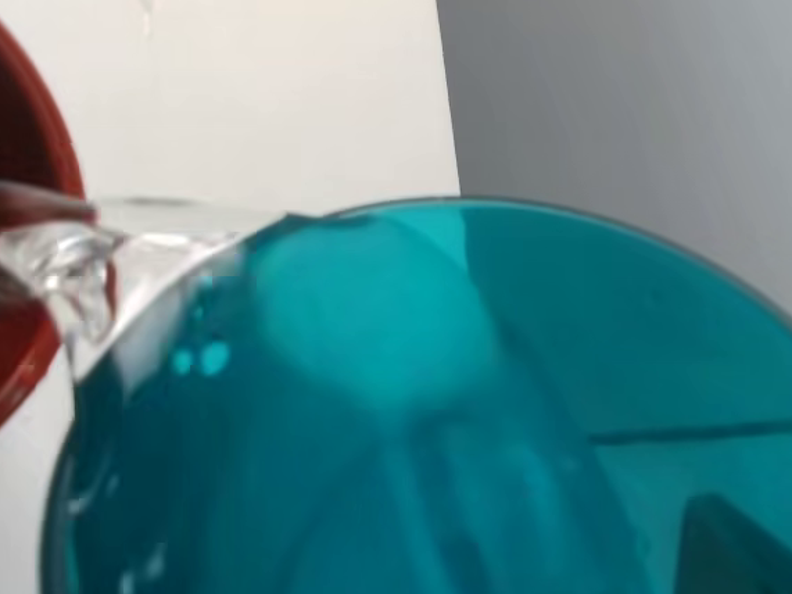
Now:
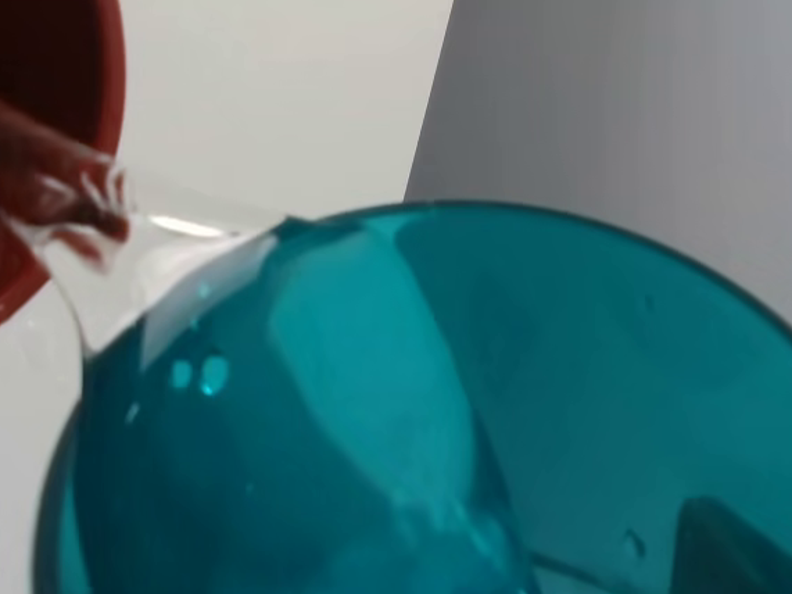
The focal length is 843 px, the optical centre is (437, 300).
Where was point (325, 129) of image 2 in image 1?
[351, 119]
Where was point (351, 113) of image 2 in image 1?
[370, 93]
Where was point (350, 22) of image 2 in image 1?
[333, 8]
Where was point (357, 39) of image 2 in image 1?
[347, 21]
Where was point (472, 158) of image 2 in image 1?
[529, 89]
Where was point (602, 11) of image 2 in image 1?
out of view
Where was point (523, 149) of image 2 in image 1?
[575, 57]
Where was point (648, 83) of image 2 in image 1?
out of view
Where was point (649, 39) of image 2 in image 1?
out of view
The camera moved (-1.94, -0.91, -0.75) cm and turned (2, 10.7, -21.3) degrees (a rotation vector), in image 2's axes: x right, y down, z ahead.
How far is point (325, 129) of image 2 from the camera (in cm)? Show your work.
Match in image 1: (351, 119)
Lens distortion: small
With the camera's turn undone = (351, 119) rotated by (-2, -10.7, 21.3) degrees = (261, 96)
Parallax in x = 261 - 325 = -64 px
Pixels from centre = 261 - 437 = -176 px
Depth = (focal length * move right - pixels from centre * move ahead) / parallax = (843 * (-1.94) - (-176) * (-0.75)) / (-64) = (-1635.42 - 132) / (-64) = -1767.42 / (-64) = 27.6 cm
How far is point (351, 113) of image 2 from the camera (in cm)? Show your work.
Match in image 1: (370, 93)
Lens distortion: small
With the camera's turn undone = (370, 93) rotated by (-2, -10.7, 21.3) degrees = (289, 79)
Parallax in x = 289 - 351 = -62 px
Pixels from centre = 289 - 437 = -148 px
Depth = (focal length * move right - pixels from centre * move ahead) / parallax = (843 * (-1.94) - (-148) * (-0.75)) / (-62) = (-1635.42 - 111) / (-62) = -1746.42 / (-62) = 28.2 cm
